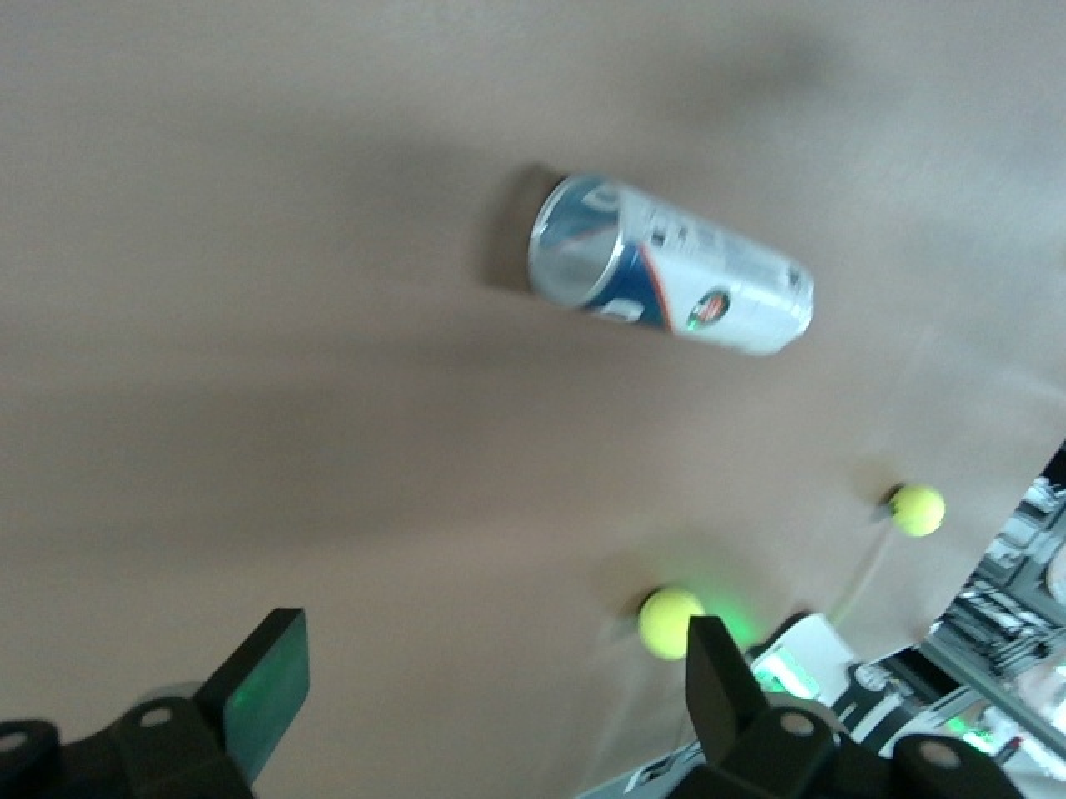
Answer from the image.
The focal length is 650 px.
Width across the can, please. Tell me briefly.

The can: about 6.9 cm.

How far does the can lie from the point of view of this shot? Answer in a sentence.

The camera is 34.9 cm from the can.

